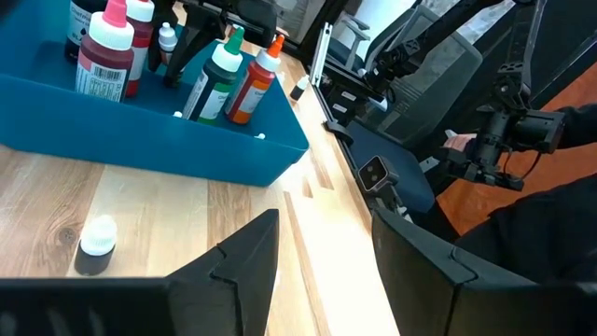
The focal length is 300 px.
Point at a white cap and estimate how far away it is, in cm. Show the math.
Location: (98, 234)
Edge pixels: (98, 217), (98, 255)
Size in the image = 255 - 217 = 38 px
Actual size ≈ 2.3 cm
Depth = focal length × actual size / size in the image = 300 × 2.3 / 38 = 18.2 cm
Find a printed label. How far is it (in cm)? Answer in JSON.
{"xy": [100, 79], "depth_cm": 23.5}
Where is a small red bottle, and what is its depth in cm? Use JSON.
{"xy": [106, 55], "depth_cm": 22.8}
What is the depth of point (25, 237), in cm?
18.6
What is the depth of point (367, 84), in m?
0.935
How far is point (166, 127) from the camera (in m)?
0.239
